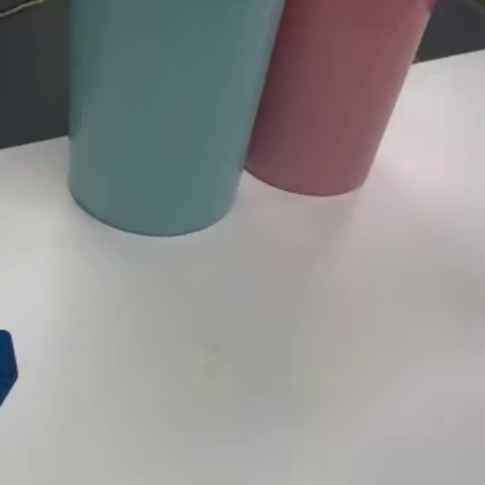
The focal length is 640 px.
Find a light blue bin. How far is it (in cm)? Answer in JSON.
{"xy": [173, 38], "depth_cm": 41.6}
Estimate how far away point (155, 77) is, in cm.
43.3
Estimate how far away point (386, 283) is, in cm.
52.5
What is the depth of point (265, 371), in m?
0.427
